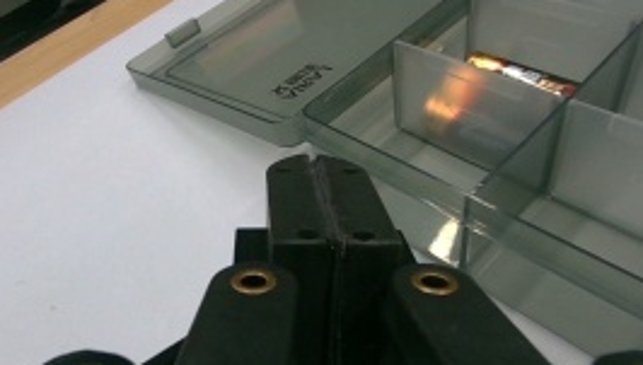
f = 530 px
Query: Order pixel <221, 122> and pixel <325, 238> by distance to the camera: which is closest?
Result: Pixel <325, 238>.
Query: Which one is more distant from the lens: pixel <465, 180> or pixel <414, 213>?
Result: Pixel <465, 180>.
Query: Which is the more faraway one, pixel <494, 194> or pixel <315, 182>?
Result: Pixel <494, 194>.
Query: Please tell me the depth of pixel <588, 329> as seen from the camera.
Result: ~0.158 m.
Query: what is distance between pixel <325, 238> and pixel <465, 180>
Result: ~0.126 m.
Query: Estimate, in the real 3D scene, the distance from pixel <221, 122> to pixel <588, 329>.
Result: ~0.172 m.
